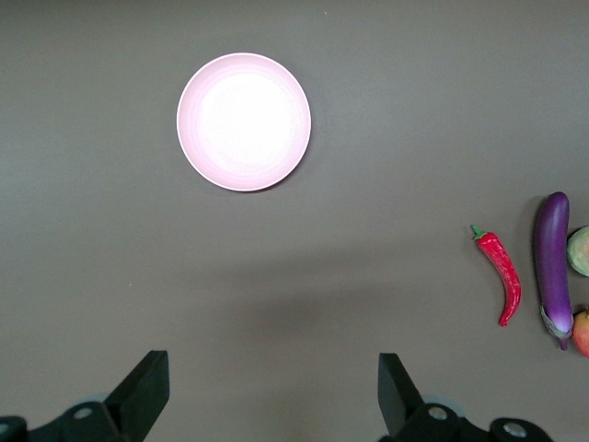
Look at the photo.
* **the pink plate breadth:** 20 centimeters.
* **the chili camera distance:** 54 centimeters.
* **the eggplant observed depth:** 53 centimeters.
